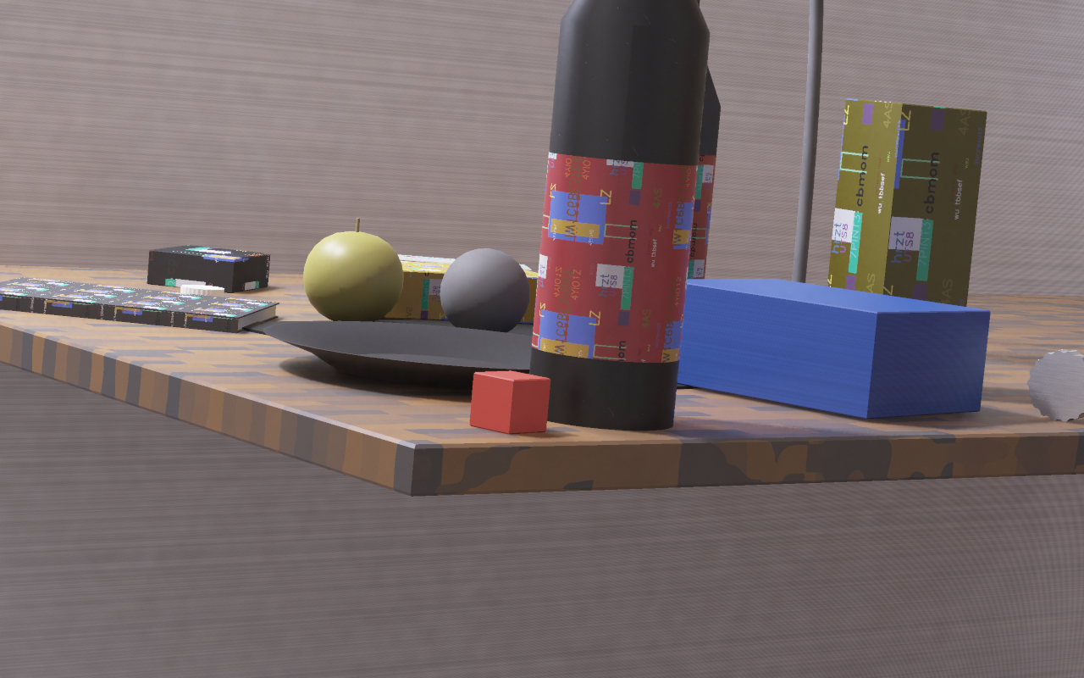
Operator: Give me the depth of the box at x=907, y=200.
[A] 6 feet
[B] 1 foot
[C] 2 feet
[D] 3 feet
Robot: [A] 6 feet
Operator: Please report the distance between the lens and the block at x=510, y=402.
[A] 9 feet
[B] 5 feet
[C] 17 feet
Robot: [B] 5 feet
Operator: Report the depth value at the ball at x=484, y=291. A rough figure will do.
Robot: 6 feet.
Operator: Estimate how far from the lens the surface at x=152, y=272 is.
[A] 7 feet
[B] 11 feet
Robot: [A] 7 feet
Operator: What's the distance to the surface at x=533, y=275 from the camera position?
[A] 7 feet
[B] 4 feet
Robot: [A] 7 feet
Operator: The surface at x=807, y=488 is how far from the camera?
[A] 3 feet
[B] 9 feet
[C] 15 feet
[D] 6 feet
Robot: [B] 9 feet
